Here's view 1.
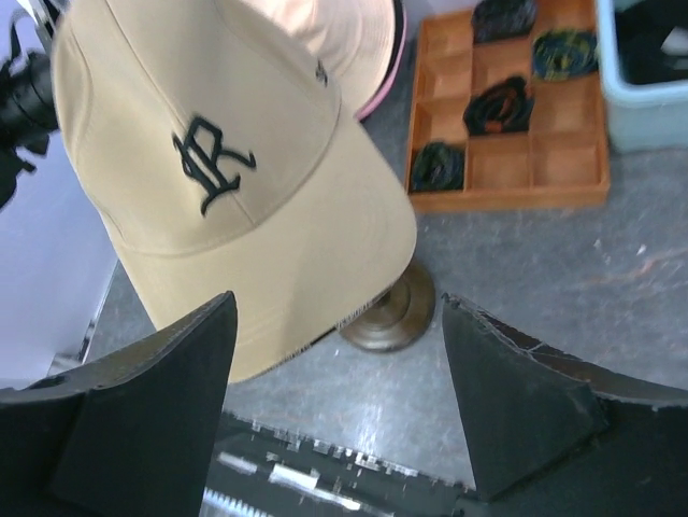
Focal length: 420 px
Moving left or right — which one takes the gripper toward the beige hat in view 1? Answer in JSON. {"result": "left"}
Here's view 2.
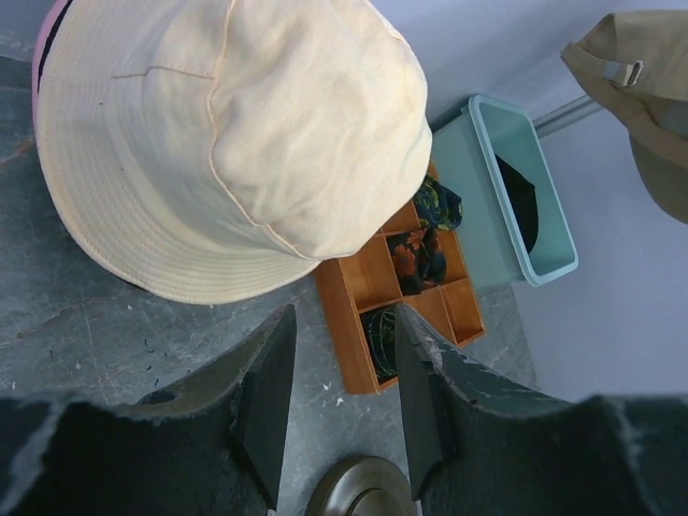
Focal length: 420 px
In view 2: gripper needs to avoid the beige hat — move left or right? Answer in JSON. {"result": "right"}
